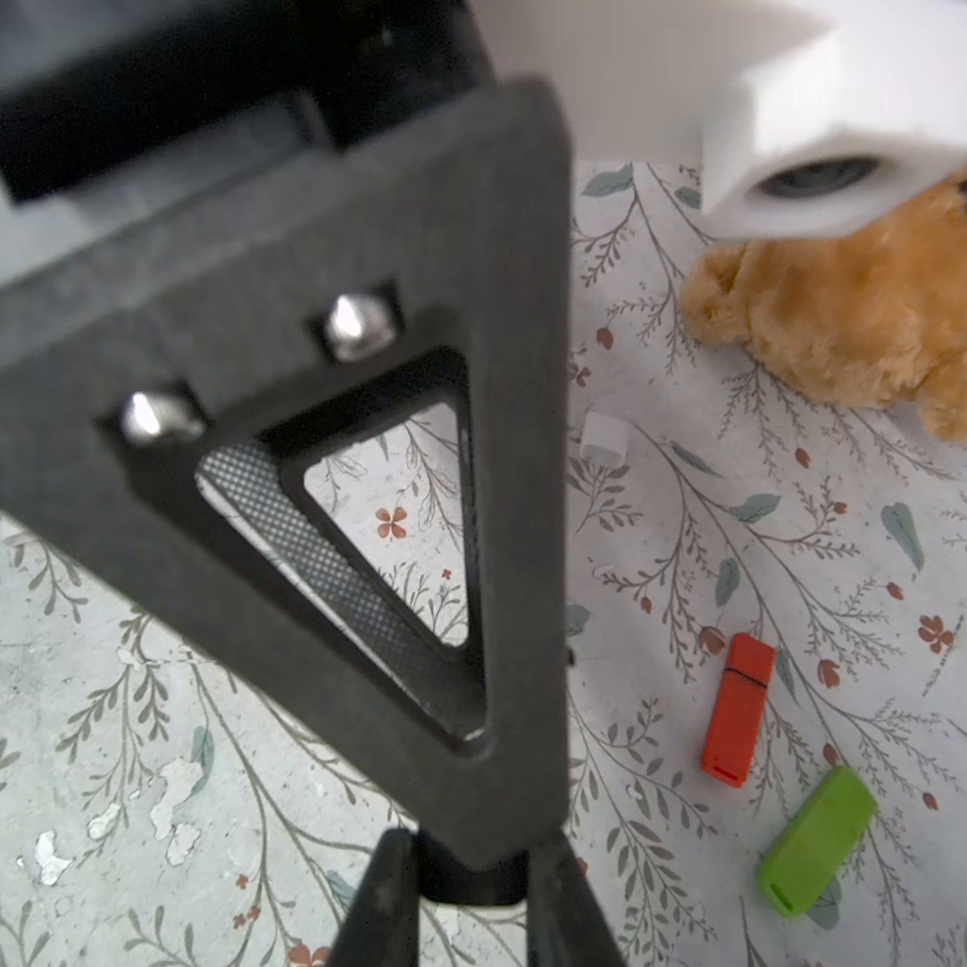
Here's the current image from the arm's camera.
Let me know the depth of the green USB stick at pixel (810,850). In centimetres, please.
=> 22.3
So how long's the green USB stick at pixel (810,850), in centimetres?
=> 5.9
